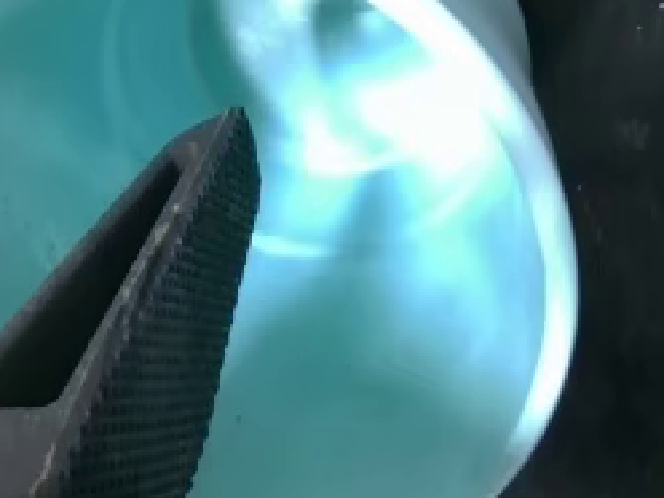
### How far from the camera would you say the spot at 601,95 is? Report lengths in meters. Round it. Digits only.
0.16

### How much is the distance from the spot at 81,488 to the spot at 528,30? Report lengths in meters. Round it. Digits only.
0.12

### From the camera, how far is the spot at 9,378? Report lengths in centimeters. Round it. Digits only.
9

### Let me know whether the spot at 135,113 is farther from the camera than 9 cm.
Yes.

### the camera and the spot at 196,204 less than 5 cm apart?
No.

